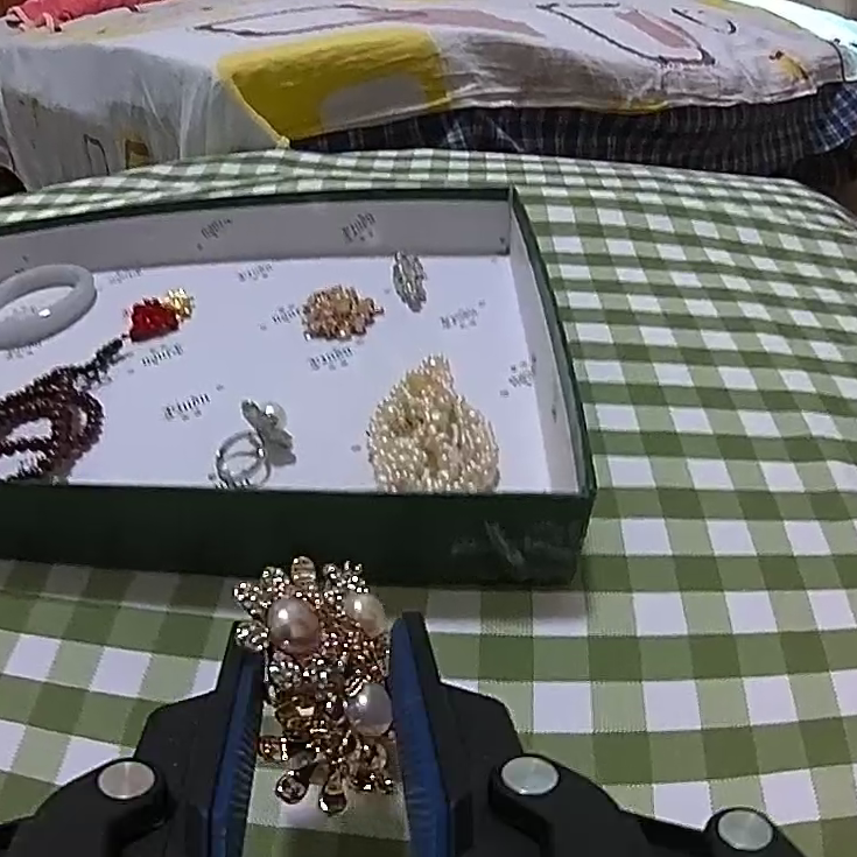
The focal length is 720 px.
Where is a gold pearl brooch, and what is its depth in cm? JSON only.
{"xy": [427, 437], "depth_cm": 22.0}
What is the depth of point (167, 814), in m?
0.073
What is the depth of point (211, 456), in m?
0.242
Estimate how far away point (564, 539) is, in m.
0.174
